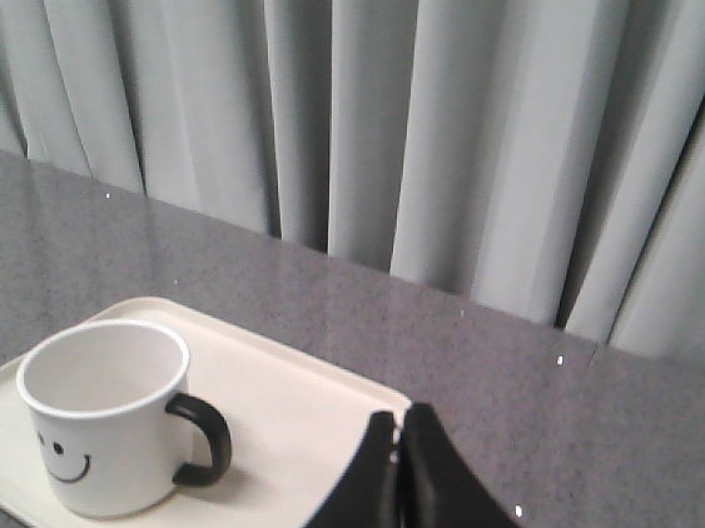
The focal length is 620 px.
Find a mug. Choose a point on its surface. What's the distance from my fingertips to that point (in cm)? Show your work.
Where the fingertips would meet: at (412, 454), depth ≈ 11.7 cm
Mug: at (102, 387), depth ≈ 41.4 cm
Ahead = object depth − fingertip depth = 41.4 − 11.7 = 29.7 cm
Right of the fingertips ≈ -19.9 cm
Down from the fingertips ≈ 3.6 cm
Total distance = √(ahead² + right² + down²) = √(29.7² + (-19.9)² + 3.6²) = 35.9 cm
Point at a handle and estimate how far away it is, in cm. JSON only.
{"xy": [184, 406], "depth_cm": 36.3}
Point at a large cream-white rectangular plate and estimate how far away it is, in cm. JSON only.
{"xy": [296, 409], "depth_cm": 47.8}
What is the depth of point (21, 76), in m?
0.814
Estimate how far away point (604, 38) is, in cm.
48.5
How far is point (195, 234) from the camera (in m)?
0.723
